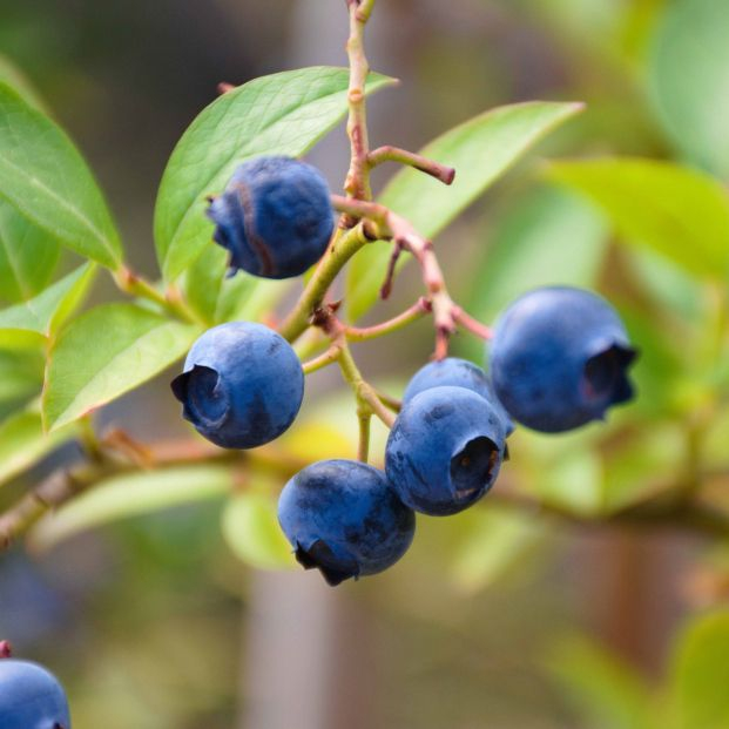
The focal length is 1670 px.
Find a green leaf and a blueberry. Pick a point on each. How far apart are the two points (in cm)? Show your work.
Green leaf: at (237, 141), depth ≈ 17.7 cm
Blueberry: at (560, 358), depth ≈ 17.4 cm
Offset across the image ≈ 4.1 cm
Depth offset = 17.7 − 17.4 = 0.3 cm
Total distance = √(offset across the image² + depth offset²) = √(4.1² + 0.3²) = 4.1 cm
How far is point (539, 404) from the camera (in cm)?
17.6
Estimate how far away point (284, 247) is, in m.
0.161
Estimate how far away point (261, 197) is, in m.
0.159
